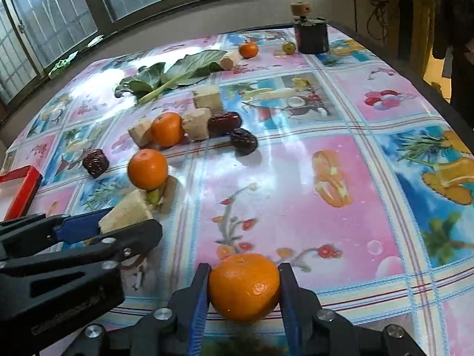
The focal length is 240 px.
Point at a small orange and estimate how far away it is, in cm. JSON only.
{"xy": [244, 291], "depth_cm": 9.7}
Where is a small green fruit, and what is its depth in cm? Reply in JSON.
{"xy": [288, 48], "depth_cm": 30.3}
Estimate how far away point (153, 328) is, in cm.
6.8
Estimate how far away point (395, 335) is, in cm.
6.1
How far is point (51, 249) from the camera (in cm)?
16.4
